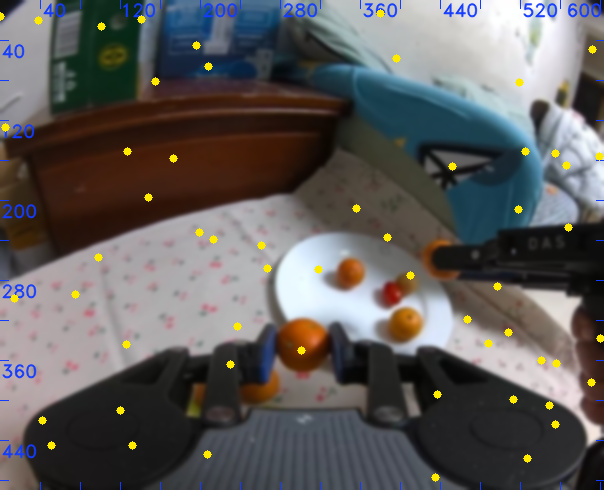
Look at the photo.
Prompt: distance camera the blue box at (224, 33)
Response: 42.9 centimetres.

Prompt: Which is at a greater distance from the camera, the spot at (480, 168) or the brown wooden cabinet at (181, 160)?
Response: The brown wooden cabinet at (181, 160).

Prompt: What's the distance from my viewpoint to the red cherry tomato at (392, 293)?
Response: 29.9 centimetres.

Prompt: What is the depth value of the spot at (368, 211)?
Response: 40.1 centimetres.

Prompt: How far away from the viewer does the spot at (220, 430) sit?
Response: 5.0 centimetres.

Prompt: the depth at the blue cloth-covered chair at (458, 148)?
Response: 28.2 centimetres.

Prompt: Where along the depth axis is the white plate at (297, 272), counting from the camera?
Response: 31.5 centimetres.

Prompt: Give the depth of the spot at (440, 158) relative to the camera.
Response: 30.4 centimetres.

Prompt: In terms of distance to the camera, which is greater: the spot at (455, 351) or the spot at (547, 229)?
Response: The spot at (455, 351).

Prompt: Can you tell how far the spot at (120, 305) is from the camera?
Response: 24.2 centimetres.

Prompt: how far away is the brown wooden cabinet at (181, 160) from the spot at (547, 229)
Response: 37.9 centimetres.

